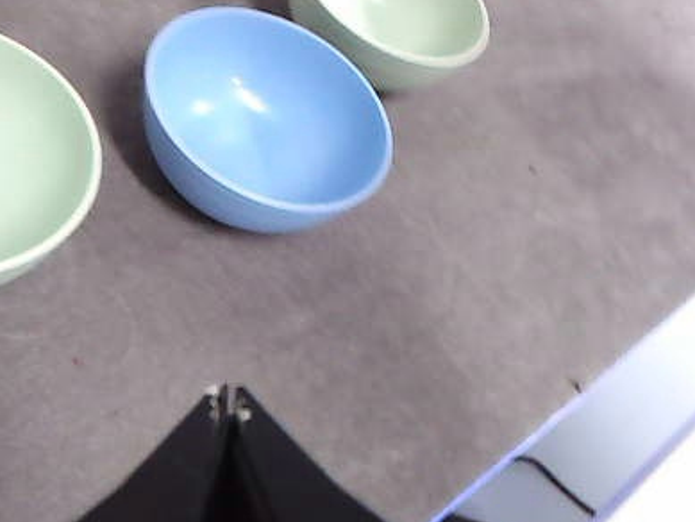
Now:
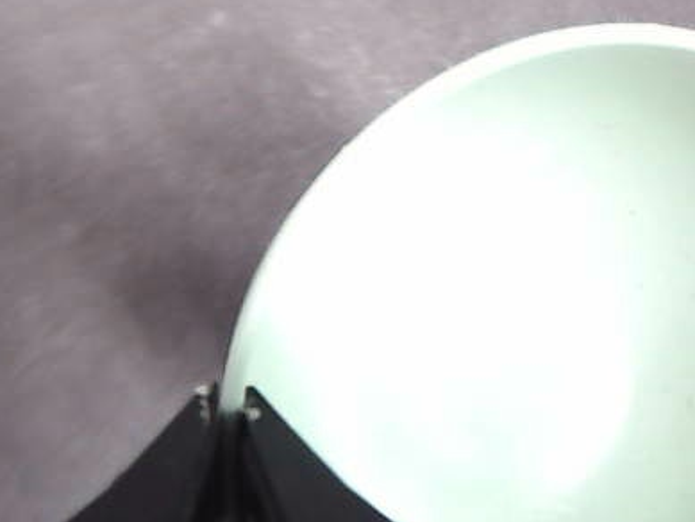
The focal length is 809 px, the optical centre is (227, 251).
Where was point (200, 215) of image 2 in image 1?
[80, 27]
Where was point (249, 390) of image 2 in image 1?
on the gripper
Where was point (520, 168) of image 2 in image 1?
out of view
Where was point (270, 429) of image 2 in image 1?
on the gripper
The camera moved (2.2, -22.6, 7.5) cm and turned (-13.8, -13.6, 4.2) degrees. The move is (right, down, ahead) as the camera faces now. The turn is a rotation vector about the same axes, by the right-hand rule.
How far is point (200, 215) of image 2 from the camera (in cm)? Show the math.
Same point in image 1: (80, 27)
Lens distortion: small
Without the rotation = (80, 27) rotated by (13.8, 13.6, -4.2) degrees = (245, -191)
Disparity in y = -191 - 215 = -406 px
Pixels from centre = -191 - 251 = -442 px
Depth = (focal length * move down - pixels from centre * move ahead) / disparity = (809 * (-22.6) - (-442) * 7.5) / (-406) = (-18283.4 - (-3315)) / (-406) = -14968.4 / (-406) = 36.9 cm
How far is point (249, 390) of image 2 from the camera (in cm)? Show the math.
Same point in image 1: it moves with the camera, so can't triangulate
Estimated depth ≈ 12.5 cm
